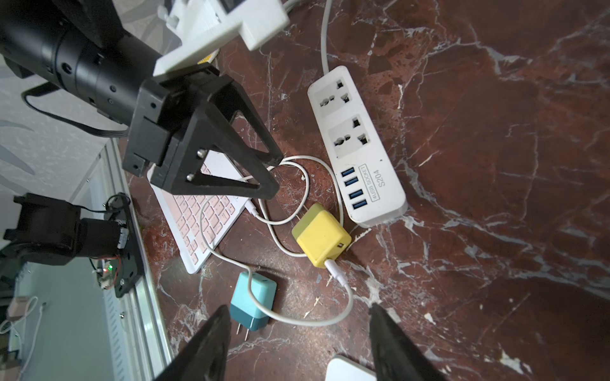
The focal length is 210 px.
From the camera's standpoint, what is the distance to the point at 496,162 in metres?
0.17

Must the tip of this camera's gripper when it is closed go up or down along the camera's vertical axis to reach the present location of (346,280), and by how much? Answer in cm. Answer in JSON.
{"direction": "down", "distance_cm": 2.4}

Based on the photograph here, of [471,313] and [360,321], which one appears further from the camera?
[360,321]

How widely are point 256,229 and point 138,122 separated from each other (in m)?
0.17

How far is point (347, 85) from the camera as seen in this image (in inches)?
8.78

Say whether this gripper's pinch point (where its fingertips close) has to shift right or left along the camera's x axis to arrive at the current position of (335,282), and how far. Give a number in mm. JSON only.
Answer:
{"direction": "right", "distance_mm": 36}

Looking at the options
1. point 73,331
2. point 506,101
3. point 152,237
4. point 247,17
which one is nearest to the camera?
point 247,17

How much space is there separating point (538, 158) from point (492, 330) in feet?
0.41

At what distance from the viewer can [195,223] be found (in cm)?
32.6

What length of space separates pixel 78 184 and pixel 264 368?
2.373 ft

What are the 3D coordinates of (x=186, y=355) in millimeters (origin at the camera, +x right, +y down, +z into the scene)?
(-35, 48, 67)

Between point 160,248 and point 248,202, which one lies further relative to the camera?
point 160,248

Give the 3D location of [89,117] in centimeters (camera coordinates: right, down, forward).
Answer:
(-51.5, -17.2, 52.8)

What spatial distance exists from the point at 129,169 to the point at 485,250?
0.26 m

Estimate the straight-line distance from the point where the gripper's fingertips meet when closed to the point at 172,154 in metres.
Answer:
0.12

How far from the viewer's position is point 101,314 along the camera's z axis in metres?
0.39

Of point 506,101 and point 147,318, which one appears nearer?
point 506,101

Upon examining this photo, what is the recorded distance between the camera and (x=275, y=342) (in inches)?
8.97

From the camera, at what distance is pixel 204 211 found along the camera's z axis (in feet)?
1.06

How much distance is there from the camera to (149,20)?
482 millimetres

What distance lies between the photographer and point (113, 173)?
0.52 m

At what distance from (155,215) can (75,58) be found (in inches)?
12.08

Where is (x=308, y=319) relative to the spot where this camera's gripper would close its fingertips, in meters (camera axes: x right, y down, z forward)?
(0.010, 0.070, 0.122)

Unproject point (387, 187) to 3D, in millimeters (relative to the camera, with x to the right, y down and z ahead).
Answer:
(76, -4, 180)

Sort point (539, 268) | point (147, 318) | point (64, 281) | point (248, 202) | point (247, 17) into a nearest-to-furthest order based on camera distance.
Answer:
point (247, 17) → point (539, 268) → point (248, 202) → point (147, 318) → point (64, 281)

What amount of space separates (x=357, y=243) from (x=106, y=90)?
0.23 metres

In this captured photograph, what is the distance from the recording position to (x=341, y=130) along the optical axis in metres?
0.21
